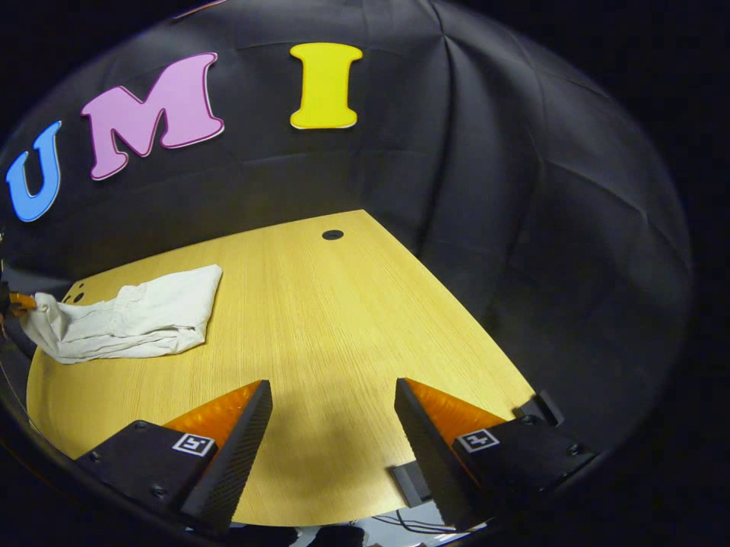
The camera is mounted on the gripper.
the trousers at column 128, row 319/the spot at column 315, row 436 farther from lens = trousers at column 128, row 319
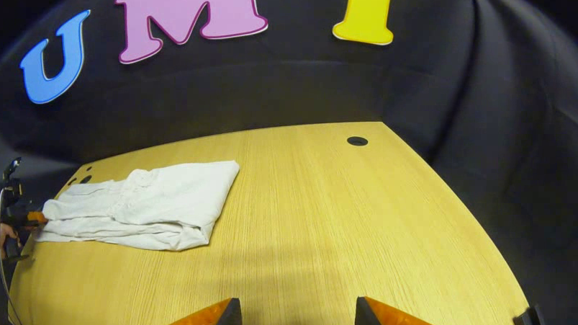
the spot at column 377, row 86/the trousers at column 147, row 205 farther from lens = spot at column 377, row 86
